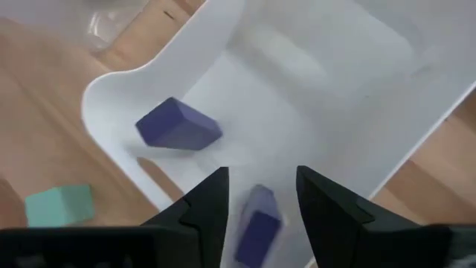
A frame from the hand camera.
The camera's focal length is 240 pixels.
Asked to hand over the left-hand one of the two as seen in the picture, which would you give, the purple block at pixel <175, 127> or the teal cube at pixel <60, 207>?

The teal cube.

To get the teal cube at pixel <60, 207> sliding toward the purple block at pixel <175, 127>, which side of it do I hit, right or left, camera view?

Left.

